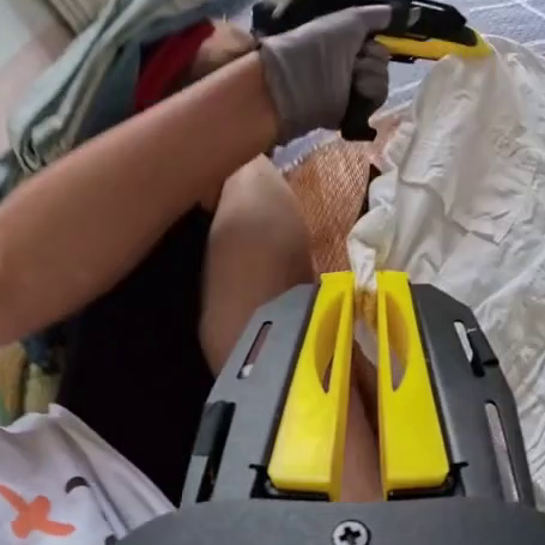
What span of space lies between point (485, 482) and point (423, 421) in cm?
1.9

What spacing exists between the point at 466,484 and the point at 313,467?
31mm

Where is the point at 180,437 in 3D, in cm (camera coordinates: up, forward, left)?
(-18.0, 35.5, 11.2)

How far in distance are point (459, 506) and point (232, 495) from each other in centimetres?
4.2

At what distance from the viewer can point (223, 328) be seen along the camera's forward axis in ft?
1.108

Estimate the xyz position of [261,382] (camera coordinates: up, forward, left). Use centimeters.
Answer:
(-2.7, 8.2, 0.3)

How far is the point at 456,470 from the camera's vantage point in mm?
53

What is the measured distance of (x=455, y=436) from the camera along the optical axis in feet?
0.191

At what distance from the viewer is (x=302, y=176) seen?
1.935 feet

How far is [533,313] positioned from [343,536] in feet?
1.031

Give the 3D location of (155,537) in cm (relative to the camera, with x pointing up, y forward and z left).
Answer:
(-4.5, 4.9, 2.4)

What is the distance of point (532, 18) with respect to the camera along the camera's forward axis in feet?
1.504

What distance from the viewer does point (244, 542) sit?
1.79 inches

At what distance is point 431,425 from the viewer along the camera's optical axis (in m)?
0.062

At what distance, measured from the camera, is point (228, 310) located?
338mm

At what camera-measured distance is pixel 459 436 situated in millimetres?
58

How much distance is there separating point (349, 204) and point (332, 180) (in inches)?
2.76
